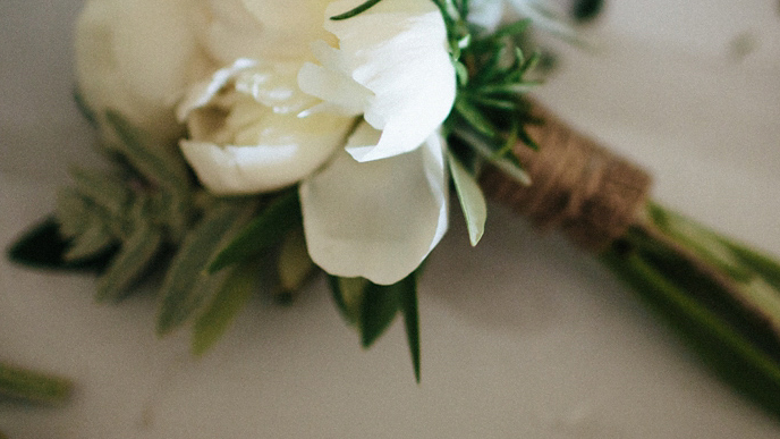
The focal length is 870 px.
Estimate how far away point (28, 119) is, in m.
0.18
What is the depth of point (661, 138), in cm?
18.6
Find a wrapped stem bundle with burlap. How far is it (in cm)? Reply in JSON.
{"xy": [693, 275], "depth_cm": 17.2}
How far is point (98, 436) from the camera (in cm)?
16.2
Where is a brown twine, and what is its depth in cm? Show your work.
Location: (571, 185)
Endpoints: (489, 167), (638, 212)
Size in the image = √((638 − 489)² + (212 − 167)²) = 156 px
True size ≈ 2.9 cm
Distance = focal length × true size ÷ size in the image = 870 × 2.9 ÷ 156 = 16.2 cm
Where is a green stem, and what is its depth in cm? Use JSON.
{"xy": [728, 351], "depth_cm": 16.5}
